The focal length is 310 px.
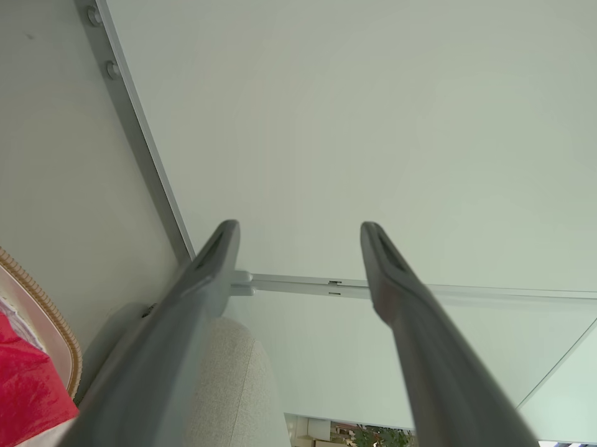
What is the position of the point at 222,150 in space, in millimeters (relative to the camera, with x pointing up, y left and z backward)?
(159, 163, -647)

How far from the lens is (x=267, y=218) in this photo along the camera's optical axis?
754 mm

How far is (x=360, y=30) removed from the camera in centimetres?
47.3

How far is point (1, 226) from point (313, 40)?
565mm

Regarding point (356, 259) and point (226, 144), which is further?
point (356, 259)

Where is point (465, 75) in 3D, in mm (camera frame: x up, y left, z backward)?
(246, -277, -492)

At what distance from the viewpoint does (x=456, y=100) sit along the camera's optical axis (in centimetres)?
51.9

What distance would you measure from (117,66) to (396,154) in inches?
24.23

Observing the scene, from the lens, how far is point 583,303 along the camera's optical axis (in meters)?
0.773

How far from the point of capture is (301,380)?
1.295 m

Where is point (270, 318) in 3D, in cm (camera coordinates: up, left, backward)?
(-32.3, 9.2, -103.8)

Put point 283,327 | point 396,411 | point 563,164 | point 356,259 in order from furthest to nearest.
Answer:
point 396,411
point 283,327
point 356,259
point 563,164

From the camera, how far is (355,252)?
2.578ft

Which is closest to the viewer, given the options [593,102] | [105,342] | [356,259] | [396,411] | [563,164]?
[593,102]

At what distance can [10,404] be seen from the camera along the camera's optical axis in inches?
12.28

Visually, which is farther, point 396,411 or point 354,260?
point 396,411

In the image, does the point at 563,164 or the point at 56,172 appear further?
the point at 563,164

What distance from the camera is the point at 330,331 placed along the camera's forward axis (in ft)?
3.387

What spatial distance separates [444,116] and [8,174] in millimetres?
718

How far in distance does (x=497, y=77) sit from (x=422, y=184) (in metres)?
0.226

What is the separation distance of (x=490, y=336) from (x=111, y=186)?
3.643 ft

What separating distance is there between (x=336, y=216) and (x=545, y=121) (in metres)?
0.427

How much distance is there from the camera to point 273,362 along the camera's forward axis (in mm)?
1231
